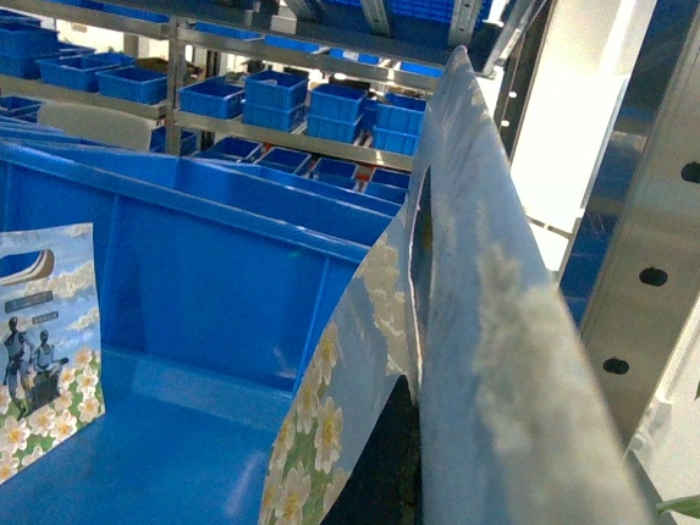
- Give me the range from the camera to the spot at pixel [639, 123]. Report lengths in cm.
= 20.4
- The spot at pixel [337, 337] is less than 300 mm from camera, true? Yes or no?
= yes
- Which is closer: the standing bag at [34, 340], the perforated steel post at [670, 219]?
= perforated steel post
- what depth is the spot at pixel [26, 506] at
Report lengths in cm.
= 29.8
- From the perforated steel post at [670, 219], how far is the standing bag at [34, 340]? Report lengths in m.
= 0.362
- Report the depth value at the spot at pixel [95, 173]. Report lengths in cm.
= 41.7
